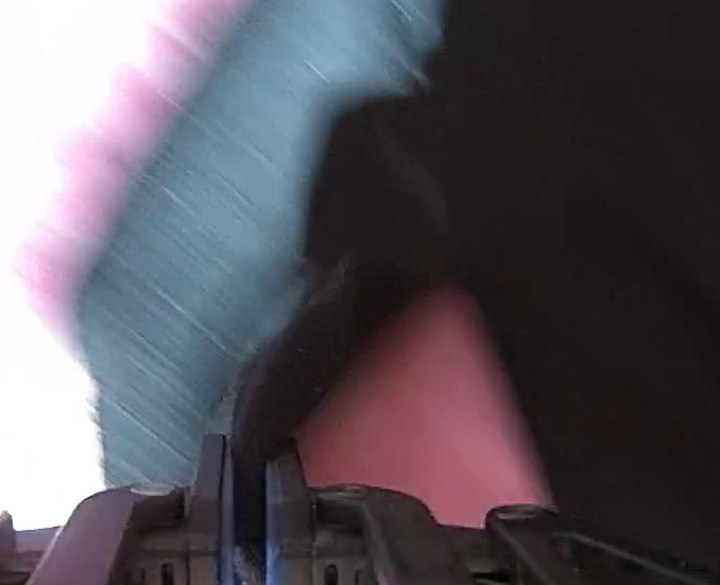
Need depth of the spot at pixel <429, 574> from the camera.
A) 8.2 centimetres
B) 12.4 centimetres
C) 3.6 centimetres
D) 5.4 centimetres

A

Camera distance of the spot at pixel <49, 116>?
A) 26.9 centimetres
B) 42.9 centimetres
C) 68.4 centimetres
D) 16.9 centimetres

A

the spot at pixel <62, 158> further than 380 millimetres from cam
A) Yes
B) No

B

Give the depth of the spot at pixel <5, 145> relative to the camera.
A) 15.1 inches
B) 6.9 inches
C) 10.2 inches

C

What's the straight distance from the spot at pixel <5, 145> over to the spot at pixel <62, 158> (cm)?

2.3 centimetres.

